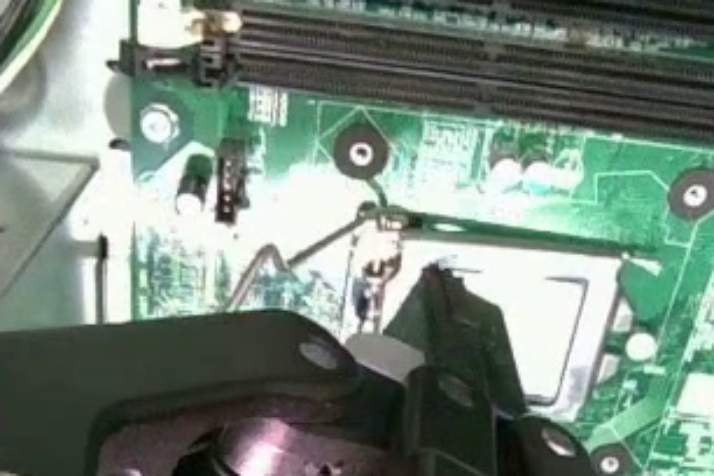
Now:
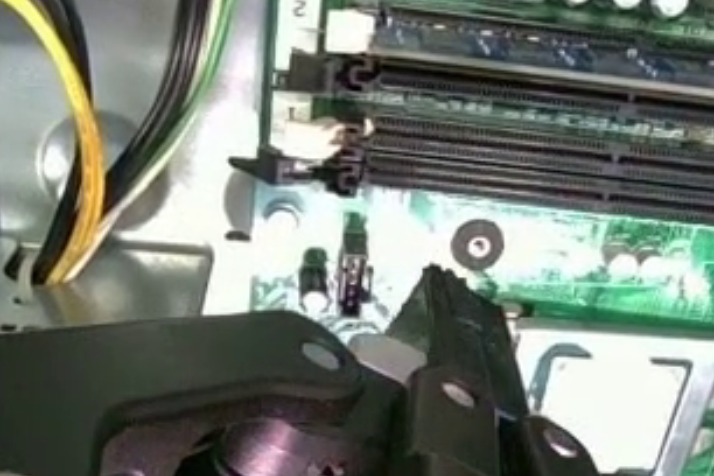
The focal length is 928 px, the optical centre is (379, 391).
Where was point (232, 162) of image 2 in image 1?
[110, 65]
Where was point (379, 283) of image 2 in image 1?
[255, 189]
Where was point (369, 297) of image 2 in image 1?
[244, 203]
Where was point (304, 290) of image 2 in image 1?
[178, 194]
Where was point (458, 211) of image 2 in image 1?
[337, 115]
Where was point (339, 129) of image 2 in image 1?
[198, 18]
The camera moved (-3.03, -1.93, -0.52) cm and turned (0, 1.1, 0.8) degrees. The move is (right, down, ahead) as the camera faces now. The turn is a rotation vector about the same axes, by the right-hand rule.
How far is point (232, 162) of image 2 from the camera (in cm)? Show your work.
In image 1: (110, 65)
Lens distortion: small
With the camera's turn undone = (110, 65) rotated by (0, -1.1, -0.8) degrees = (86, 67)
Disparity in x = 86 - 232 = -146 px
Pixels from centre = 86 - 379 = -293 px
Depth = (focal length × move right - pixels from centre × move ahead) / disparity = (928 × (-3.03) - (-293) × (-0.52)) / (-146) = (-2811.84 - 152.36) / (-146) = -2964.2 / (-146) = 20.3 cm
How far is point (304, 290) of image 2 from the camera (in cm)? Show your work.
In image 1: (178, 194)
Lens distortion: small
With the camera's turn undone = (178, 194) rotated by (0, -1.1, -0.8) degrees = (157, 196)
Disparity in x = 157 - 304 = -147 px
Pixels from centre = 157 - 379 = -222 px
Depth = (focal length × move right - pixels from centre × move ahead) / disparity = (928 × (-3.03) - (-222) × (-0.52)) / (-147) = (-2811.84 - 115.44) / (-147) = -2927.28 / (-147) = 19.9 cm
